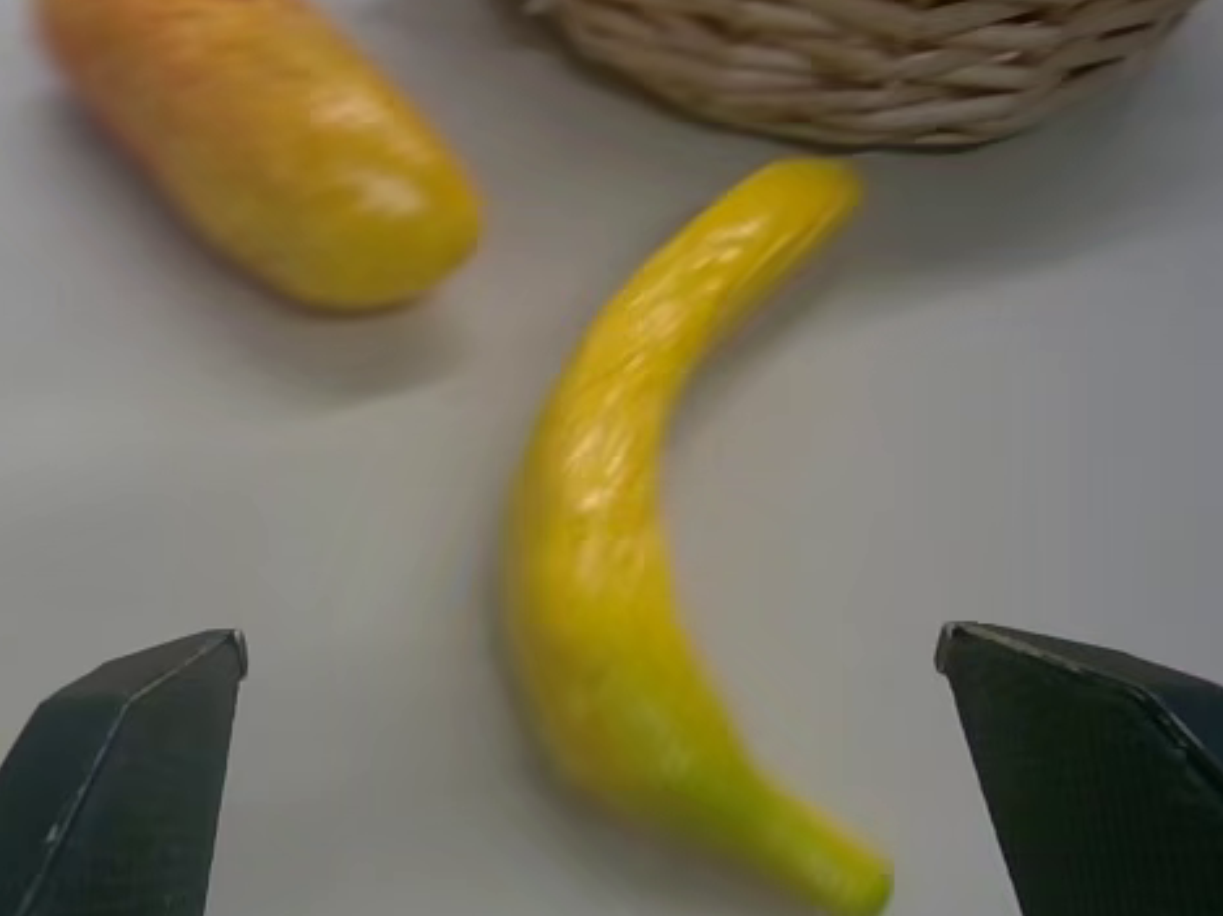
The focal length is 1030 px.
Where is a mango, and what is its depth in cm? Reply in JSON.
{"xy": [269, 129], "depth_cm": 19.1}
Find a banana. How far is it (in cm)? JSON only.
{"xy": [619, 557], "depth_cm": 16.1}
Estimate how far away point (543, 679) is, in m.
0.158
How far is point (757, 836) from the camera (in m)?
0.152
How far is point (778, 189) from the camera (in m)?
0.207
